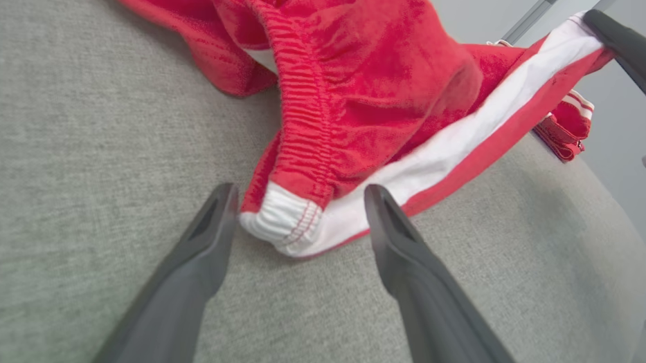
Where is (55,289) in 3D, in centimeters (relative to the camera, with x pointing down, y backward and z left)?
(2.9, -8.6, 7.1)

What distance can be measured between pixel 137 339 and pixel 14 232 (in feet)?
0.195

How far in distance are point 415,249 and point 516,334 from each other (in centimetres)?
14.1

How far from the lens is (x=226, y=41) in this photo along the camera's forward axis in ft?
0.480

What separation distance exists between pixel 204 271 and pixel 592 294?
289 mm

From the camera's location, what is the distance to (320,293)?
12.8 centimetres

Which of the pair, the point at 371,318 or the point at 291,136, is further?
the point at 371,318

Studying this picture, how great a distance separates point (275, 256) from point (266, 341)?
0.096 ft

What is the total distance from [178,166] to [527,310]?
20.1 cm

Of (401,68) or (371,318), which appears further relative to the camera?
(371,318)

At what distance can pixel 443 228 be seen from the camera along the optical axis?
19.1 cm

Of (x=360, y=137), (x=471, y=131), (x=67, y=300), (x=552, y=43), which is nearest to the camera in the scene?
(x=67, y=300)

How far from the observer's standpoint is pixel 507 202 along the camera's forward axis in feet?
0.824

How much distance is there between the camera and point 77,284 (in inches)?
3.51

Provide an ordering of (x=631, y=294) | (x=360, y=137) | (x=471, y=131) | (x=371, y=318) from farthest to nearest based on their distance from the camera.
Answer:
(x=631, y=294) > (x=471, y=131) > (x=371, y=318) > (x=360, y=137)

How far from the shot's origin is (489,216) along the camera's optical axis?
0.227 metres

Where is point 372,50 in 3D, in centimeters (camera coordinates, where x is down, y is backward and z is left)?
(-4.6, -11.6, -1.7)

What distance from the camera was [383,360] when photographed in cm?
12.9

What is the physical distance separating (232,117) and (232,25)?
3.9cm

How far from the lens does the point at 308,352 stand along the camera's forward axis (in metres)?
0.115

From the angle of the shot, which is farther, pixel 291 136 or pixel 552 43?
pixel 552 43

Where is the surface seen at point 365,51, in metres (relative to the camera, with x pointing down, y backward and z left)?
(-0.045, -0.116, -0.015)

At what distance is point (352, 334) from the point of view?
0.127 meters
